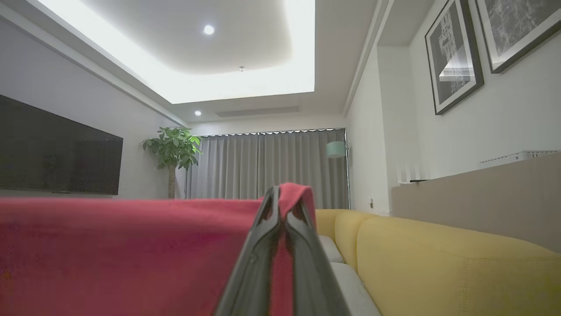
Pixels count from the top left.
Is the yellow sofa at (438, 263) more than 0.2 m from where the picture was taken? Yes.
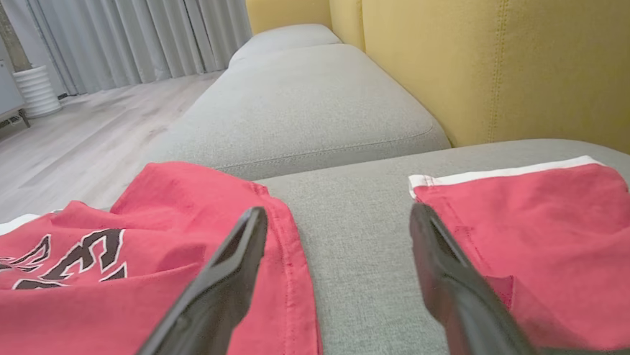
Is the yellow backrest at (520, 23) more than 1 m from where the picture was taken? No.
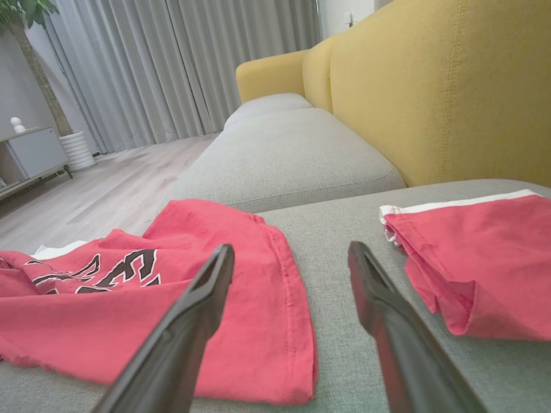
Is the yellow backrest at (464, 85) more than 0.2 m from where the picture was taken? Yes.
